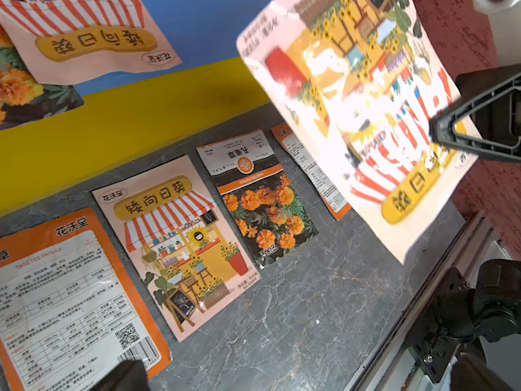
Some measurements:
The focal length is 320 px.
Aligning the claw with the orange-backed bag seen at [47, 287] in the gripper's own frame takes 223 mm to the left and 111 mm down.
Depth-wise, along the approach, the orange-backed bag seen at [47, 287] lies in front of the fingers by 155 mm.
